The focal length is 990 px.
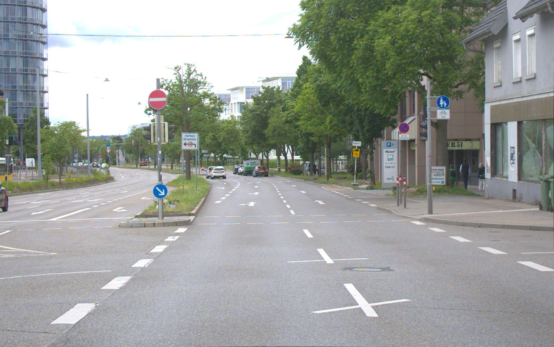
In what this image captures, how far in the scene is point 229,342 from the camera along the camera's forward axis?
8808 millimetres

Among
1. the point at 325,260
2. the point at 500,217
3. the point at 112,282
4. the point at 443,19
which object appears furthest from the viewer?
the point at 443,19

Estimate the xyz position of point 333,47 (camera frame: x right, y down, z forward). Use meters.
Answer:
(2.79, -5.85, 47.62)

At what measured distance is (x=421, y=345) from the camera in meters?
8.57

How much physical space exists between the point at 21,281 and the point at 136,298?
2635 millimetres

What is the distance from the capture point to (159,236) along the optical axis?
2355 cm

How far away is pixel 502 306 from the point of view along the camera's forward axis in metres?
11.0

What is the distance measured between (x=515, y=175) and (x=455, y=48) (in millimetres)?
8557

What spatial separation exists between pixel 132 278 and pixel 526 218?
50.5 feet

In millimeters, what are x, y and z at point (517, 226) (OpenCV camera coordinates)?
(5898, 1372, 24060)

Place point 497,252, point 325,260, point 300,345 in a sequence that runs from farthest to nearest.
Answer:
point 497,252 → point 325,260 → point 300,345

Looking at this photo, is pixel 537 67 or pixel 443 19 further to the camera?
pixel 443 19

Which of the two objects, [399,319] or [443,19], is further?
[443,19]

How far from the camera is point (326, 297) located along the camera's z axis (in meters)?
12.0

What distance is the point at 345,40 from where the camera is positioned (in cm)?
4641

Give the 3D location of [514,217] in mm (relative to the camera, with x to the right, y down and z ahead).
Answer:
(6546, 1288, 27089)

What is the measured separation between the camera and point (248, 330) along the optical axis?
374 inches

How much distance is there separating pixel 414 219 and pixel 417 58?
15660 millimetres

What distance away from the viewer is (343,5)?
150ft

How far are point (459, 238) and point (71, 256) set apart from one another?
8473mm

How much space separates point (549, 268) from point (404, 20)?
30.0 metres

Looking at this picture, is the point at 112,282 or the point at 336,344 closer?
the point at 336,344

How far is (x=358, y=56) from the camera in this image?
4741 centimetres
